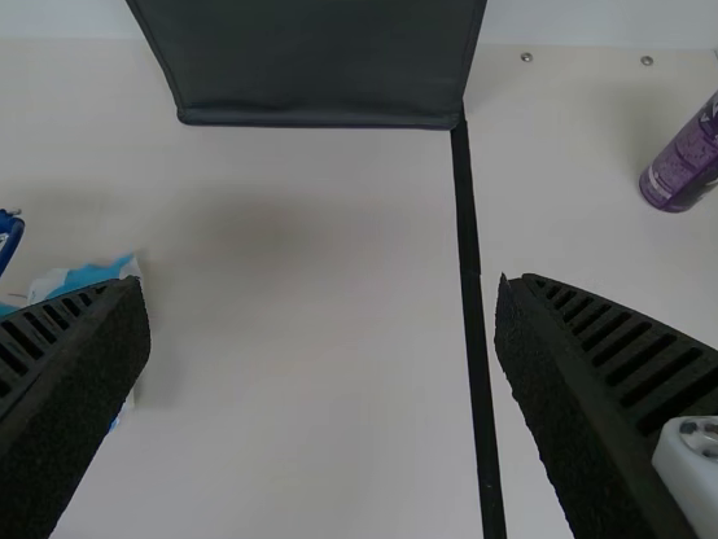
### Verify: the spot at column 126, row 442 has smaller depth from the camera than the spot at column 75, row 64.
Yes.

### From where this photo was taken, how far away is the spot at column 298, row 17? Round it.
Roughly 0.42 m.

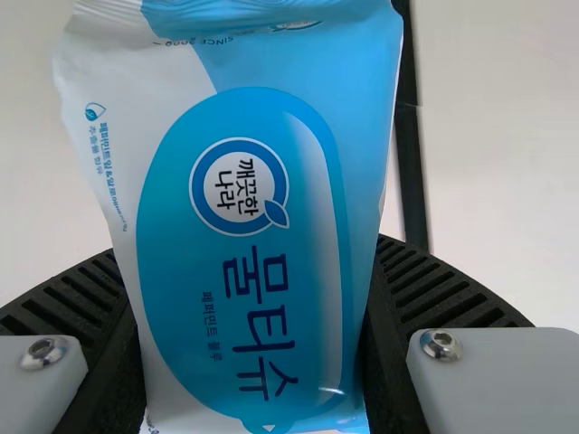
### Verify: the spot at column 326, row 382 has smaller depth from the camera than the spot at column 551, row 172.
Yes.

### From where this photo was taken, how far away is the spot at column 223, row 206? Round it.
Roughly 0.07 m.

